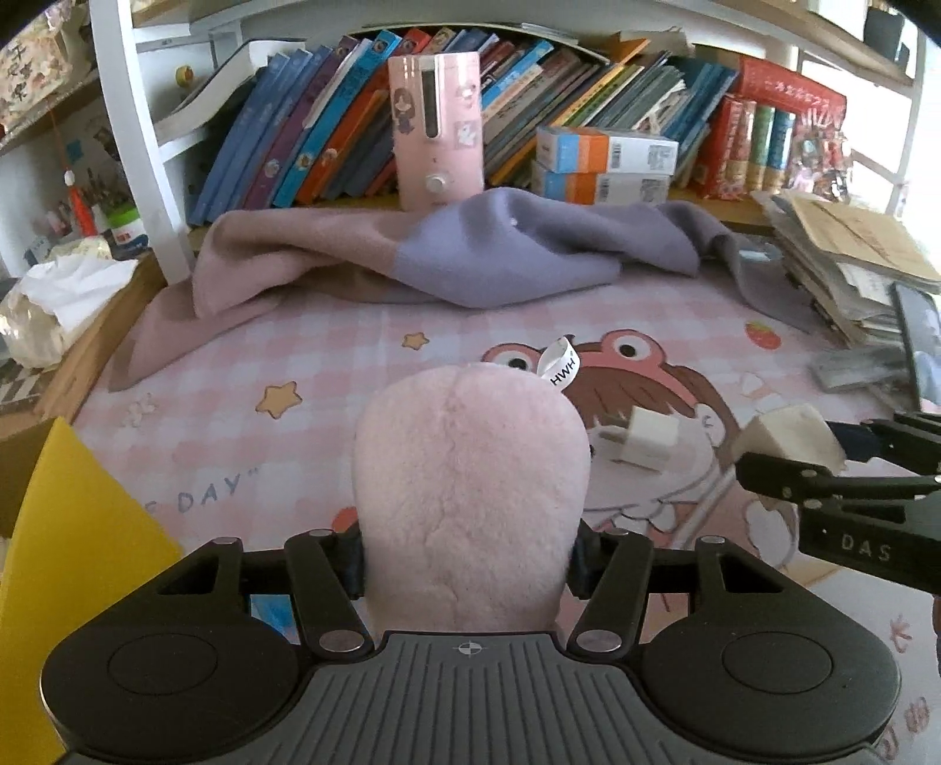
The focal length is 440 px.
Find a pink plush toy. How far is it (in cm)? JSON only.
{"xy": [470, 471], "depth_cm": 10.2}
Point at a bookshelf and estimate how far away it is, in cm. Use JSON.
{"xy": [530, 87], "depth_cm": 36.7}
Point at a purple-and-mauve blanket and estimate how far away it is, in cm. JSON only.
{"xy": [470, 253], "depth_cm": 31.6}
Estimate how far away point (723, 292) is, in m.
0.372
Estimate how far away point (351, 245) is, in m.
0.314
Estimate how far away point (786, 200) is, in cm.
34.4
